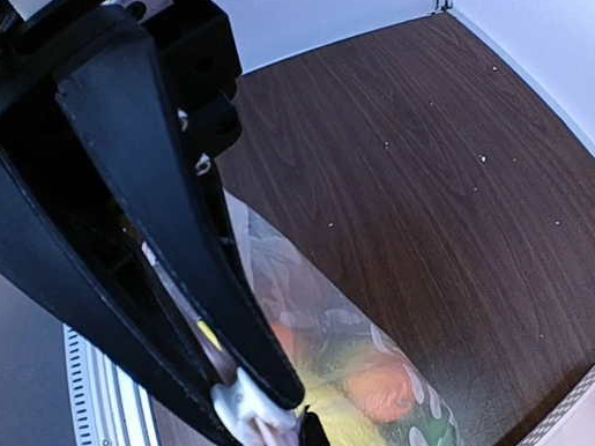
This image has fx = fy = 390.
For the surface at (369, 145) versus the surface at (566, 279), closer to the camera is the surface at (566, 279).
Out of the surface at (221, 255) and the surface at (441, 327), the one further from the camera is the surface at (441, 327).
Comparing how far the surface at (581, 438) and the surface at (298, 58) are from the camera, the nearer is the surface at (581, 438).
